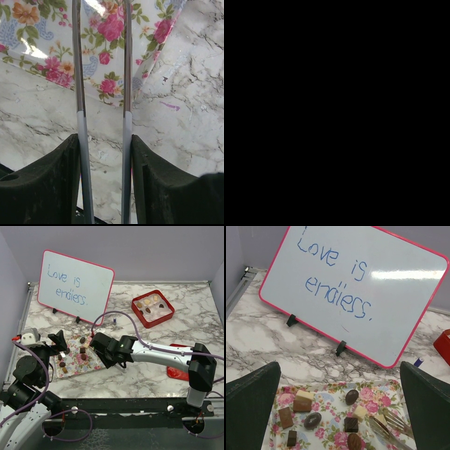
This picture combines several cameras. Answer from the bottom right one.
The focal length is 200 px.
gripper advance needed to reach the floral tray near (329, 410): 7.7 cm
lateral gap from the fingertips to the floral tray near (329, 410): 3.3 cm to the left
